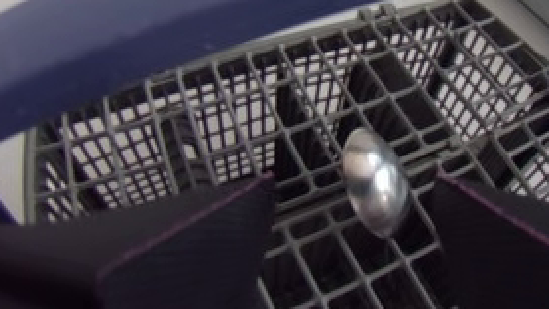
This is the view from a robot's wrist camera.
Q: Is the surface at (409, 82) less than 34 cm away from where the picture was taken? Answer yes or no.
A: Yes
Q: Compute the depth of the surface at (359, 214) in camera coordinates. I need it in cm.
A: 12.3 cm
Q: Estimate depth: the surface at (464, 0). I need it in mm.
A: 201 mm
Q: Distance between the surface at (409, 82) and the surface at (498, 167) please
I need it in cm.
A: 4.9 cm
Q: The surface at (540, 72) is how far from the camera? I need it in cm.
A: 16.9 cm
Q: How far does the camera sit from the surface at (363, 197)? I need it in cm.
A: 12.0 cm
